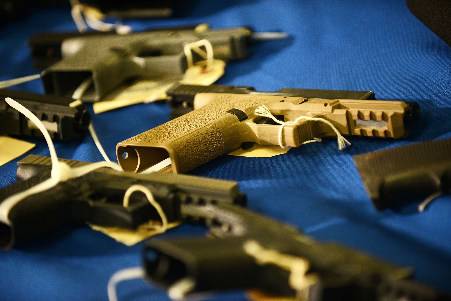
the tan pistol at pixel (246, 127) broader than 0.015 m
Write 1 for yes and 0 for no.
1
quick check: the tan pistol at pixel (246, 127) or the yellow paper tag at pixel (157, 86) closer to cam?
the tan pistol
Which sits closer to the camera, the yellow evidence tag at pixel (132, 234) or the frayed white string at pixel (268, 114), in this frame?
That would be the yellow evidence tag.
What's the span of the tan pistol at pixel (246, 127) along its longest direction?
Maybe 0.193 m.
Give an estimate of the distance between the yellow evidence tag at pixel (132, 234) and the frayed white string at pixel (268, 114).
Roughly 0.126 m in a straight line.
